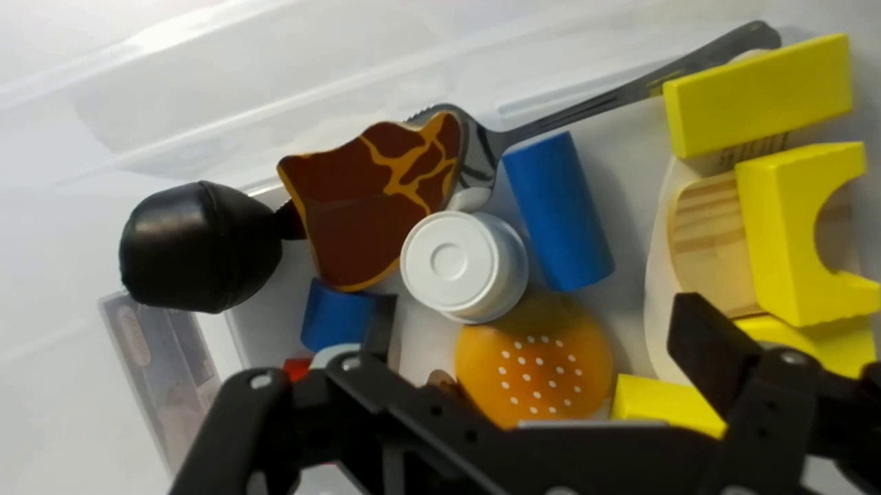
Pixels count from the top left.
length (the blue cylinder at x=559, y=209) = 6.0 centimeters
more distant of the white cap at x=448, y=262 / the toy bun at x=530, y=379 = the toy bun
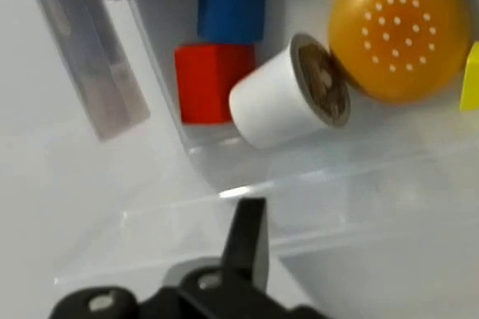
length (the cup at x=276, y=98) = 6.0 centimeters
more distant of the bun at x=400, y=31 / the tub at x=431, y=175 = the tub
